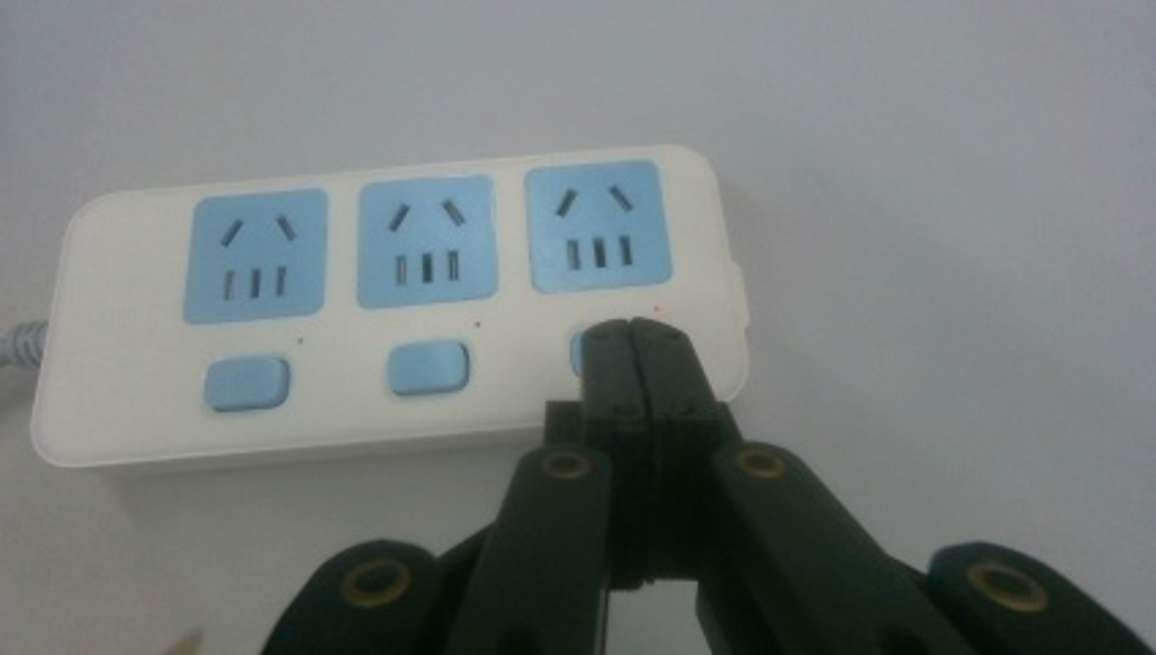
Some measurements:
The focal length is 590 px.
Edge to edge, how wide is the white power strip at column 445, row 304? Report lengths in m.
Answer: Measured across, the white power strip at column 445, row 304 comes to 0.071 metres.
